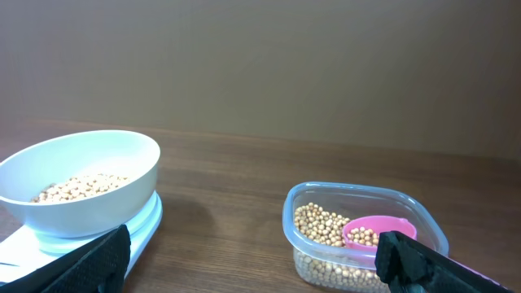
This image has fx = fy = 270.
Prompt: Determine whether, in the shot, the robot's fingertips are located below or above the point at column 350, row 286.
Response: In the shot, the robot's fingertips are above the point at column 350, row 286.

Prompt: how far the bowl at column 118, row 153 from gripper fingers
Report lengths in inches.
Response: Distance is 13.7 inches.

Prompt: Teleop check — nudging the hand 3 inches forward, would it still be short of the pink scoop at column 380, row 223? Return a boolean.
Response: true

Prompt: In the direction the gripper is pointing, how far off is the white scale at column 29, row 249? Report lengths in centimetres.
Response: 13.8 centimetres in the pointing direction.

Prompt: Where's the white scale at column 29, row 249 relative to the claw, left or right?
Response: left

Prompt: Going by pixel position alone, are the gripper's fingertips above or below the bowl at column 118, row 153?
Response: The gripper's fingertips appear below the bowl at column 118, row 153 in the picture.

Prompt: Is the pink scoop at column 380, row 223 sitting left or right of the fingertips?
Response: From what I can see, right.

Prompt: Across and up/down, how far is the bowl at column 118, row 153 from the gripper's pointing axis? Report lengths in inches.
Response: Aligning the claw with the bowl at column 118, row 153 in the tool frame takes 8.0 inches left and 3.8 inches down.

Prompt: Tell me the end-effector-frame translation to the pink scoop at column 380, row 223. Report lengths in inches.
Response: Move the gripper 5.7 inches right, 5.6 inches down and 6.9 inches forward.

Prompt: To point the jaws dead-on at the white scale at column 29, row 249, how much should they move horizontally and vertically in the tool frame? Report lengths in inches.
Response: Move 9.8 inches left and 5.9 inches down.

